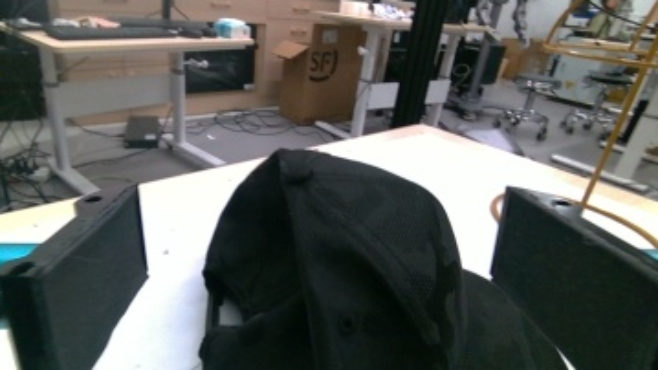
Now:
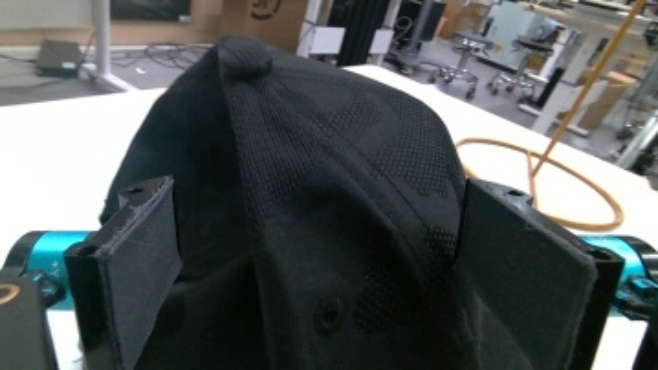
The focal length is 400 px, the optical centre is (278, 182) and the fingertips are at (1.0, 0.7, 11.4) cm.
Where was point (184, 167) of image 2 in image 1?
[258, 234]
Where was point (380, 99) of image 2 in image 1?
[385, 189]
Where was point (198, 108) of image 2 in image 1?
[267, 193]
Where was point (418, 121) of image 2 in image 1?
[411, 201]
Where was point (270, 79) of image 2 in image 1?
[312, 182]
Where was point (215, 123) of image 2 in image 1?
[279, 203]
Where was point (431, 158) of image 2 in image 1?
[417, 227]
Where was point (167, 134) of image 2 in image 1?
[246, 210]
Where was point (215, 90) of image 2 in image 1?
[278, 185]
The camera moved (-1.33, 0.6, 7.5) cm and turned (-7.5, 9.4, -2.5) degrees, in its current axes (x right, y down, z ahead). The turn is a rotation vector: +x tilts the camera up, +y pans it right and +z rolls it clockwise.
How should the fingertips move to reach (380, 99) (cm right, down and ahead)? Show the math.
Match in image 1: (385, 189)
Lens distortion: small
With the camera's turn undone = (385, 189) rotated by (7.5, -9.4, 2.5) degrees = (318, 140)
Parallax in x = 318 − 380 = -62 px
Pixels from centre = 318 − 278 = 40 px
Depth = (focal length × move right − pixels from centre × move ahead) / parallax = (400 × (-1.33) − 40 × 7.5) / (-62) = (-532 − 300) / (-62) = -832 / (-62) = 13.4 cm
Right of the camera = (x − centre x) × depth / focal length = (380 − 278) × 13.4 / 400 = 3.4 cm
Down from the camera = (y − centre y) × depth / focal length = (99 − 182) × 13.4 / 400 = -2.8 cm
From the fingertips = (right, down, depth) − fingertips = (3.4, -2.8, 13.4) − (1.0, 0.7, 11.4) = (2.4, -3.5, 2.0) cm
If I closed now, would that point be between the fingertips? no
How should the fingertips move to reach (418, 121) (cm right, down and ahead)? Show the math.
Match in image 1: (411, 201)
Lens distortion: small
With the camera's turn undone = (411, 201) rotated by (7.5, -9.4, 2.5) degrees = (342, 153)
Parallax in x = 342 − 418 = -76 px
Pixels from centre = 342 − 278 = 64 px
Depth = (focal length × move right − pixels from centre × move ahead) / parallax = (400 × (-1.33) − 64 × 7.5) / (-76) = (-532 − 480) / (-76) = -1012 / (-76) = 13.3 cm
Right of the camera = (x − centre x) × depth / focal length = (418 − 278) × 13.3 / 400 = 4.7 cm
Down from the camera = (y − centre y) × depth / focal length = (121 − 182) × 13.3 / 400 = -2.0 cm
From the fingertips = (right, down, depth) − fingertips = (4.7, -2.0, 13.3) − (1.0, 0.7, 11.4) = (3.7, -2.7, 1.9) cm
If I closed now, would that point be between the fingertips? no
